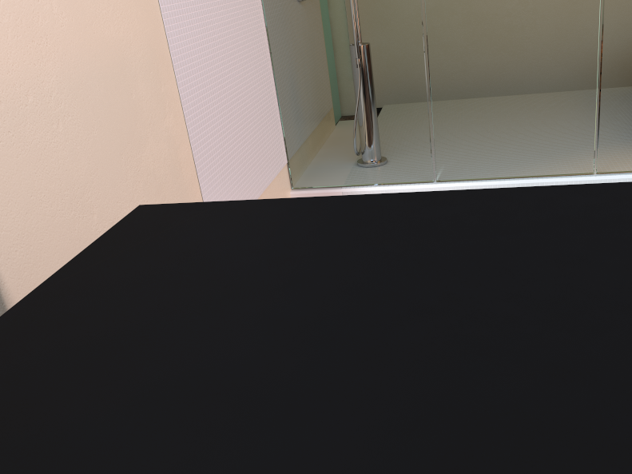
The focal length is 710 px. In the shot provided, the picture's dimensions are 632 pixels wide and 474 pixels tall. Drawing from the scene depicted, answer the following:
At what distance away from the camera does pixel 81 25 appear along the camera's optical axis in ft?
5.28

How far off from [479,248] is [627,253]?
16cm

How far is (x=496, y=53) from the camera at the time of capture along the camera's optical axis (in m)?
2.92

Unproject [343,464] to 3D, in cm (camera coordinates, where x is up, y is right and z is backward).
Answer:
(-16, 2, -51)

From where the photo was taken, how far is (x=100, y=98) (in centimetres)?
167

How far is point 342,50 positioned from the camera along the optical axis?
119 inches

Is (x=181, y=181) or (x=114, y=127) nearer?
(x=114, y=127)

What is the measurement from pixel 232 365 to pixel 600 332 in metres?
0.33

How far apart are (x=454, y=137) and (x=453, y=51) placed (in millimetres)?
366

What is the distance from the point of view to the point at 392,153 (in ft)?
10.4

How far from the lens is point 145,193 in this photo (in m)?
1.87

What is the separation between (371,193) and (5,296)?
2143 millimetres

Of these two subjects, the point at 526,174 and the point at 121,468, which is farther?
the point at 526,174

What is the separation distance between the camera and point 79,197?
61.3 inches

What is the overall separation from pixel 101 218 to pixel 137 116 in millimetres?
343

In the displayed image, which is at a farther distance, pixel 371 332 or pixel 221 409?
pixel 371 332

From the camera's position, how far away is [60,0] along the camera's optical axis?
153cm

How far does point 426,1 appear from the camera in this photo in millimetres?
2894

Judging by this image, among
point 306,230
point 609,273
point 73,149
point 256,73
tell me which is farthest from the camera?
point 256,73

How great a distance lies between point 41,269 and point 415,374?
103cm

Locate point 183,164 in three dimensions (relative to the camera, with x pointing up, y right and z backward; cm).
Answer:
(22, -40, -212)

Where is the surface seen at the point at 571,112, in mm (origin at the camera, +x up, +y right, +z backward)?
(519, 1065, -2960)

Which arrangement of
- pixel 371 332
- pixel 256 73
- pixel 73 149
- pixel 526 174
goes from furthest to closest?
pixel 526 174 > pixel 256 73 > pixel 73 149 > pixel 371 332
